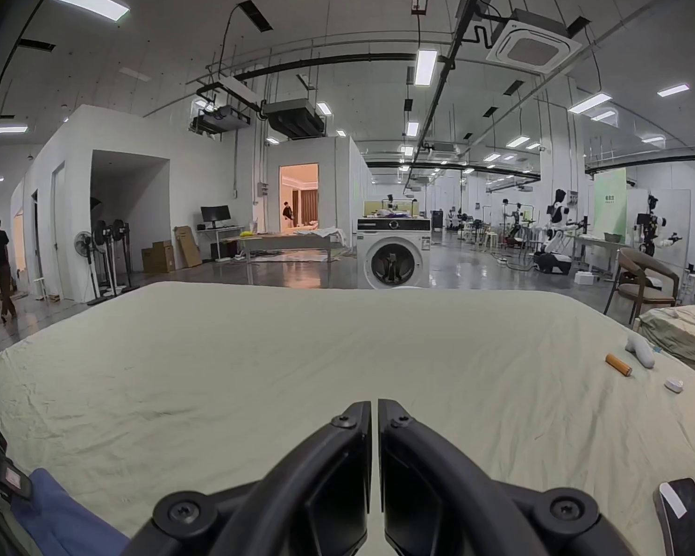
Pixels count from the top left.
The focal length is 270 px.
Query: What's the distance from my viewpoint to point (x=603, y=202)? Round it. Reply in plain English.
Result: Depth: 334 centimeters.
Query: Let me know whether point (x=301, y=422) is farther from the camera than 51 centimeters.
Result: no
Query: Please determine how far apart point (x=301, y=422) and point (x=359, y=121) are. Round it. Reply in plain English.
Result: The distance is about 936 centimeters.
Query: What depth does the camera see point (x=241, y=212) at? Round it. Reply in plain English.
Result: Point (x=241, y=212) sits about 645 centimeters away.
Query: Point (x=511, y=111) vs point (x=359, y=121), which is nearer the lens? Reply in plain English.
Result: point (x=511, y=111)
